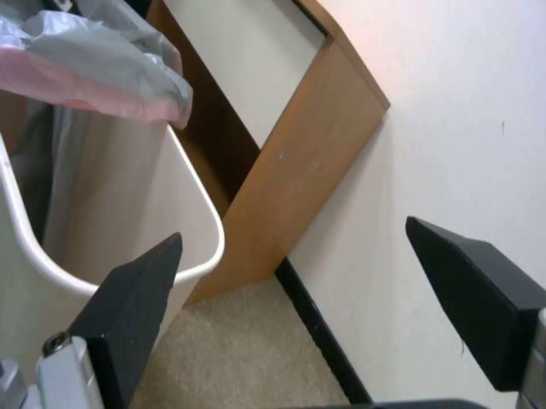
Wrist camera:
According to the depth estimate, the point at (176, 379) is 46.8cm from the camera.
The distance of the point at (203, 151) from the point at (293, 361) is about 47.7cm.
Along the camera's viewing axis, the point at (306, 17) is 37.2cm out.
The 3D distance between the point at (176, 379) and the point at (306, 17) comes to 47.5cm.
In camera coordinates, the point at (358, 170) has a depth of 66.2cm.
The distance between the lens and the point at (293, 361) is 64.6cm.
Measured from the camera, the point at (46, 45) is 19.9cm away.
